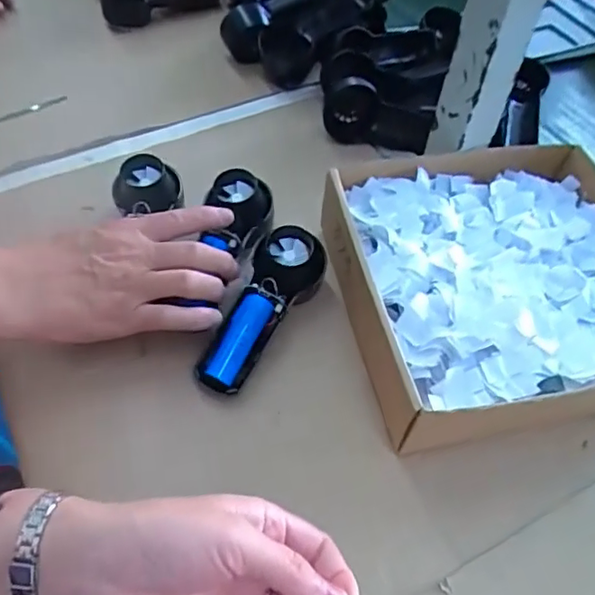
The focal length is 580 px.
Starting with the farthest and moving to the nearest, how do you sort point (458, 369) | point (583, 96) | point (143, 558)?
1. point (583, 96)
2. point (458, 369)
3. point (143, 558)

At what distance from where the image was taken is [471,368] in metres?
0.392

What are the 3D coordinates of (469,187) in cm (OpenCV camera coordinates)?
(15.2, -9.8, 51.3)

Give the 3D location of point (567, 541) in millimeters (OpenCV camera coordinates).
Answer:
(180, 162, 383)

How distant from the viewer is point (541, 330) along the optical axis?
0.392 m

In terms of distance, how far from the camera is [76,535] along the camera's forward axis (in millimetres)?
282

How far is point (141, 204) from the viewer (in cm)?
48.9

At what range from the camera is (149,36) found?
2.402 ft

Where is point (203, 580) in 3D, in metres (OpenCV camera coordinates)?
(-0.046, 0.138, 0.281)

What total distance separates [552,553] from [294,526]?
18.0 centimetres

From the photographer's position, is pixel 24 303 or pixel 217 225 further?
pixel 217 225

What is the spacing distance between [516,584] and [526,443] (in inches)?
3.92

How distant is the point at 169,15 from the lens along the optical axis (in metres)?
0.770

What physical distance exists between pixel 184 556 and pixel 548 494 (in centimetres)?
25.9

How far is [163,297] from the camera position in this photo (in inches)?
16.38

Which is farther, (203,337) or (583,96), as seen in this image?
(583,96)

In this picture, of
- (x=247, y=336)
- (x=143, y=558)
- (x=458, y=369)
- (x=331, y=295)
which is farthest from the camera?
(x=331, y=295)

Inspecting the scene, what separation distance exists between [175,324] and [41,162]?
0.923ft

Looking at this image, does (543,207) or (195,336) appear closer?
(195,336)

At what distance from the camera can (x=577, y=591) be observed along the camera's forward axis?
0.367m

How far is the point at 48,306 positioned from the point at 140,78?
1.658ft

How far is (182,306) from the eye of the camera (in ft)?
1.373

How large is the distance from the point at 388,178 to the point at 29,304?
11.98 inches
